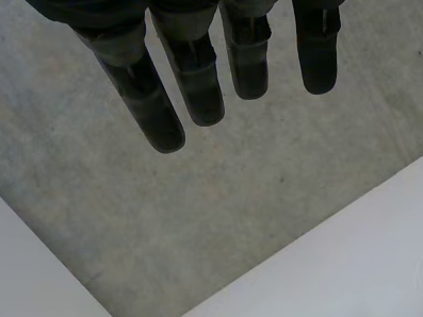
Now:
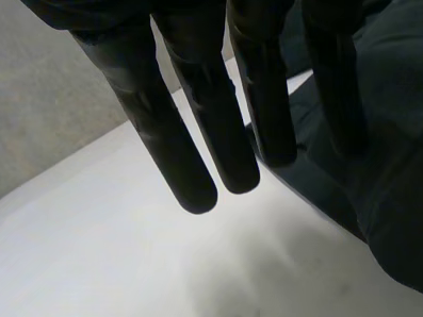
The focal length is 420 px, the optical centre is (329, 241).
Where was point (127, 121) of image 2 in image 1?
[257, 265]
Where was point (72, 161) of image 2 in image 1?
[213, 305]
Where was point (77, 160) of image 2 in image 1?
[217, 305]
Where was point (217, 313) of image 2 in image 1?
out of view
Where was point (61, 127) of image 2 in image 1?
[205, 273]
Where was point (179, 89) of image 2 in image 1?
[303, 237]
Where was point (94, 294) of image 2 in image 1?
out of view
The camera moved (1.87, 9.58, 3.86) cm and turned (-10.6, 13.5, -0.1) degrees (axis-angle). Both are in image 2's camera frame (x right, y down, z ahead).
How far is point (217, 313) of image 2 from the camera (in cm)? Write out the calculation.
Match in image 1: out of view, so can't triangulate
Depth by eye ≈ 19.1 cm
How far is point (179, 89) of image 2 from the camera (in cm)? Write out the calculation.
Match in image 1: (303, 237)
Lens distortion: small
Without the rotation = (303, 237) rotated by (10.6, -13.5, 0.1) degrees = (198, 156)
Shift in y = 156 - 89 = 67 px
Pixels from centre = 156 - 241 = -85 px
Depth = (focal length × move down - pixels from centre × move ahead) / shift = (420 × 9.58 - (-85) × 3.86) / 67 = (4023.6 - (-328.1)) / 67 = 4351.7 / 67 = 65.0 cm
